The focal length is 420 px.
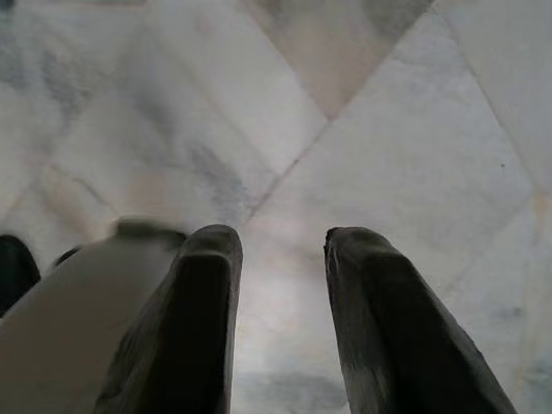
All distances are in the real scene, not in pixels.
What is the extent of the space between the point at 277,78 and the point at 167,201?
0.824ft

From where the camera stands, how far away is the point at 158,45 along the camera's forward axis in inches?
23.81

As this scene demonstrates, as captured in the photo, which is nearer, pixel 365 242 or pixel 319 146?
pixel 365 242

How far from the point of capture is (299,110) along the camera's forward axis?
64.4 centimetres

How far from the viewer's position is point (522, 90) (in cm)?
69.5

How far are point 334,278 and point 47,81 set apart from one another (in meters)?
0.635

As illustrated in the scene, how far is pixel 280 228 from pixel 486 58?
0.431 m

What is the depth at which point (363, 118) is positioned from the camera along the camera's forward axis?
66.0 centimetres

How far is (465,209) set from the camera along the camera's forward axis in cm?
69.7

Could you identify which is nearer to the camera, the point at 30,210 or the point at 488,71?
the point at 30,210

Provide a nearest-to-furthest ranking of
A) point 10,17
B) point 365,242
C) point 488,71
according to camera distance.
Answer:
point 365,242 → point 10,17 → point 488,71

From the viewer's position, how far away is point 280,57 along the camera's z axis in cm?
63.3

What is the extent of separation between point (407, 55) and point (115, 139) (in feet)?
1.544

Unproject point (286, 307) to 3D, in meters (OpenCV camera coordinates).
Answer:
(0.016, 0.162, 0.666)

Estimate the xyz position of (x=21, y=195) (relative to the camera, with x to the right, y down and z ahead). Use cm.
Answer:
(-37.7, -1.7, 59.3)

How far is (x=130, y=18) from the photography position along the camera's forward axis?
1.955ft

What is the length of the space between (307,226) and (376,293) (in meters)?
0.595

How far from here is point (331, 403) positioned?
0.692 m

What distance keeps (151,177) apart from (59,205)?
5.60 inches

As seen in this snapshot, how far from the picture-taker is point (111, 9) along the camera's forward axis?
0.591 metres

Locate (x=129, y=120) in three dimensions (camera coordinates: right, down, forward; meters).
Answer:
(-0.218, -0.129, 0.607)

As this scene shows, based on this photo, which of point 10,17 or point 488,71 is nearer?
point 10,17

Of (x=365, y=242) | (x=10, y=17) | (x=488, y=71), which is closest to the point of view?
(x=365, y=242)
